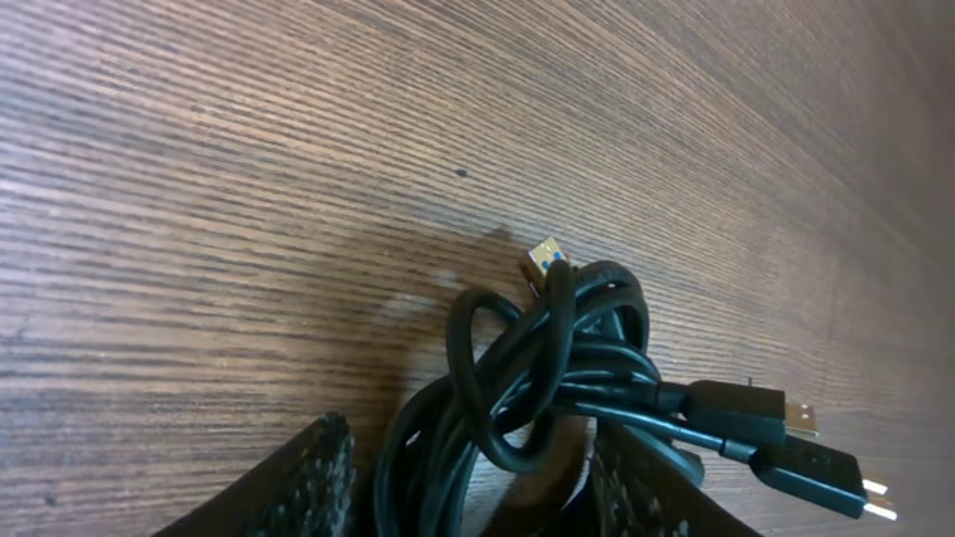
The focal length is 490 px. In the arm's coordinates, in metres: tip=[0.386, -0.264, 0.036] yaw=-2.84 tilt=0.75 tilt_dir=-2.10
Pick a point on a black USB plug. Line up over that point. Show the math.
Black USB plug: at (811, 470)
Going straight down, the gripper lands at: (409, 408)
Offset right in the picture ≈ 0.076 m
Offset up in the picture ≈ -0.012 m
Picture right, in the arm's axes = (cos(yaw), sin(yaw)) = (cos(-2.84), sin(-2.84)) = (-0.955, -0.297)
Picture up, in the arm's axes = (-sin(yaw), cos(yaw)) = (0.297, -0.955)
Move = offset right * picture right + offset up * picture up = 0.076 * (-0.955, -0.297) + (-0.012) * (0.297, -0.955) = (-0.076, -0.011) m
Target = tip + move = (0.386, -0.264) + (-0.076, -0.011) = (0.310, -0.275) m
Length of the move = sqrt((-0.076)^2 + (-0.011)^2) = 0.077 m
Already lined up (within 0.02 m)? 0.077 >= 0.02, so no
